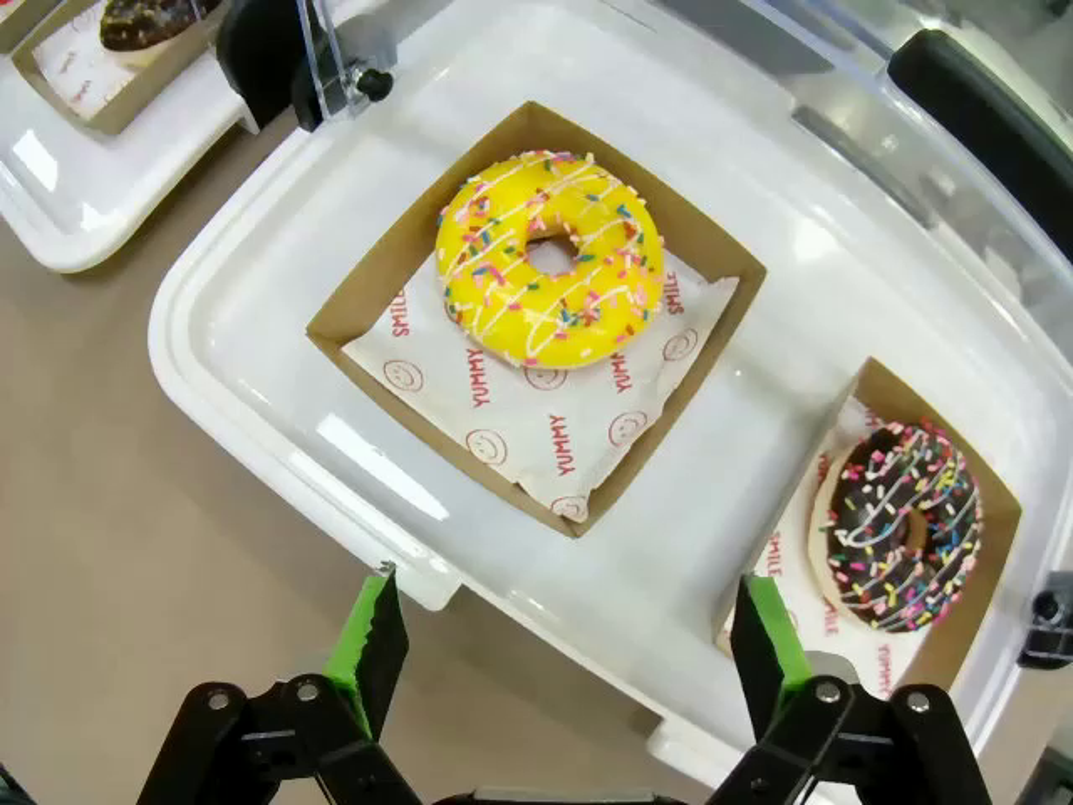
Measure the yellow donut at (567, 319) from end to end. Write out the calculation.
Physical span ≈ 9.1 cm
Edge pixels: (440, 276), (660, 244)
Span in pixels = √((660 - 440)² + (276 - 244)²) = 222 px
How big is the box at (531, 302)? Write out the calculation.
Physical span ≈ 13.4 cm
Edge pixels: (410, 206), (676, 417)
Span in pixels = √((676 - 410)² + (417 - 206)²) = 340 px
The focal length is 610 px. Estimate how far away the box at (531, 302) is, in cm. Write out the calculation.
Distance = focal length · physical span / span in pixels = 610 · 13.4 / 340 = 24.0 cm
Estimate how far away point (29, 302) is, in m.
0.239
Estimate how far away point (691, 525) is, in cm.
24.9
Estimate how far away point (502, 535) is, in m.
0.238
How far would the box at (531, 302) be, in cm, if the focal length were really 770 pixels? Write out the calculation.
Distance = focal length · physical span / span in pixels = 770 · 13.4 / 340 = 30.3 cm
